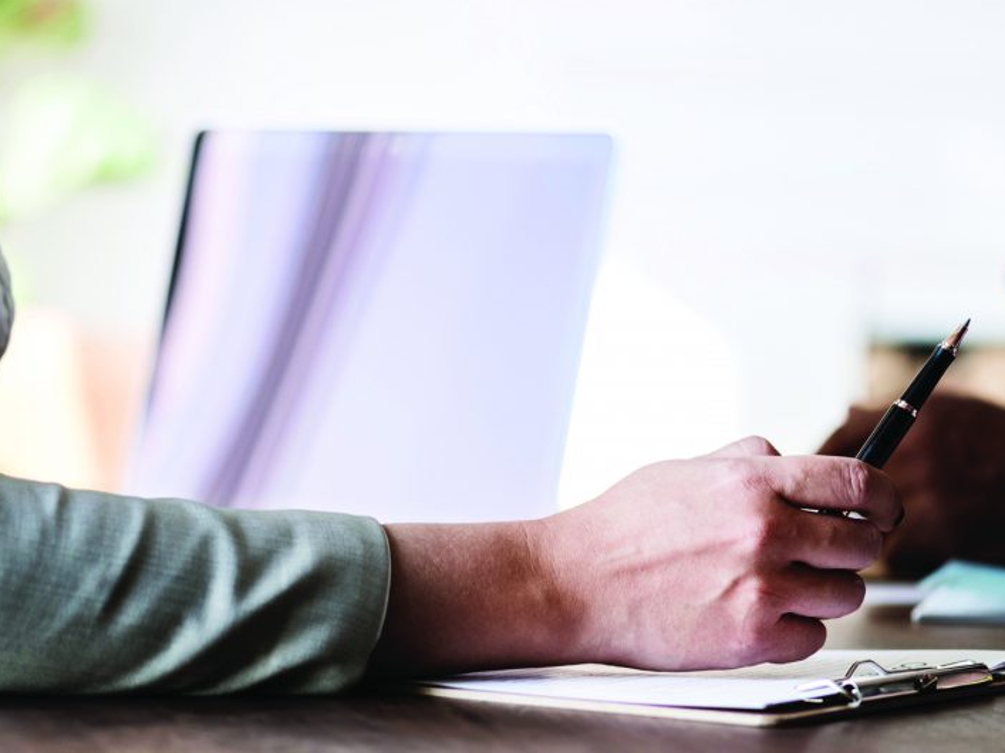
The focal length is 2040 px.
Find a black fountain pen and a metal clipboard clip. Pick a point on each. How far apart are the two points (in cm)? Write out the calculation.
Black fountain pen: pixel (907, 407), depth ≈ 71.9 cm
Metal clipboard clip: pixel (907, 679), depth ≈ 69.7 cm
Offset across the image ≈ 9.2 cm
Depth offset = 71.9 - 69.7 = 2.2 cm
Total distance = √(offset across the image² + depth offset²) = √(9.2² + 2.2²) = 9.5 cm
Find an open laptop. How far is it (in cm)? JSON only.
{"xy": [375, 323], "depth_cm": 95.0}
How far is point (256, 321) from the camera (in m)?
1.01
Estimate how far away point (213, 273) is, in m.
1.04
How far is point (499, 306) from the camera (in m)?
0.90
